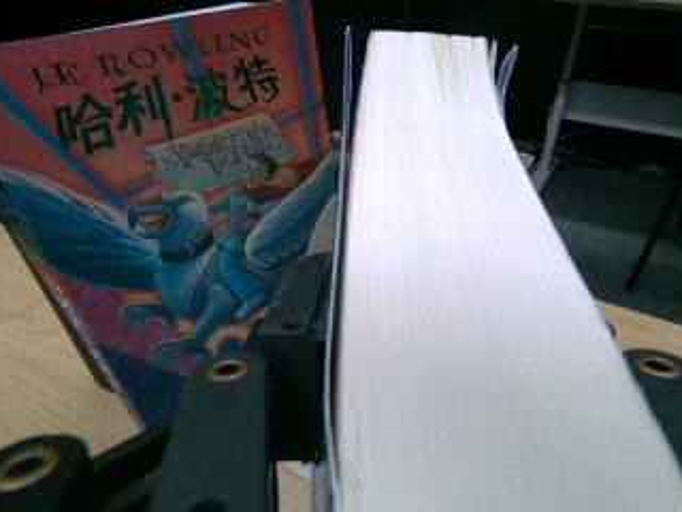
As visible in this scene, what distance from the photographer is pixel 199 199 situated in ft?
0.830

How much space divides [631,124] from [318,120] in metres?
1.769

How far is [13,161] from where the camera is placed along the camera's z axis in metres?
0.190

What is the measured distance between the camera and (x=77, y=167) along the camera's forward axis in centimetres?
20.7

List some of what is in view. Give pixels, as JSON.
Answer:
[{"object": "white pages", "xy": [435, 278]}]

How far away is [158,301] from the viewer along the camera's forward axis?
9.67 inches

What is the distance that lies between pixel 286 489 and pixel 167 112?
8.62 inches

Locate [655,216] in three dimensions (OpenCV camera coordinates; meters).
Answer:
(1.144, -0.144, 1.597)

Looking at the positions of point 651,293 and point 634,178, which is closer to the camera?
point 651,293

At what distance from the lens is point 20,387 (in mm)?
348

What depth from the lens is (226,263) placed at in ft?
0.897

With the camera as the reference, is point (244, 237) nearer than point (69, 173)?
No

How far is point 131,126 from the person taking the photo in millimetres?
221

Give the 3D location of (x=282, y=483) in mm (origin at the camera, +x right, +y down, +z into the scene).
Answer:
(-35, 136, 278)

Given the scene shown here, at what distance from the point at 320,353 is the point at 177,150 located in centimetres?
19.1

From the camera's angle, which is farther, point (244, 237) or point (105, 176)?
point (244, 237)

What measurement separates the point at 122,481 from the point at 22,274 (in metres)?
0.470

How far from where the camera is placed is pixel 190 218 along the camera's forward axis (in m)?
0.252
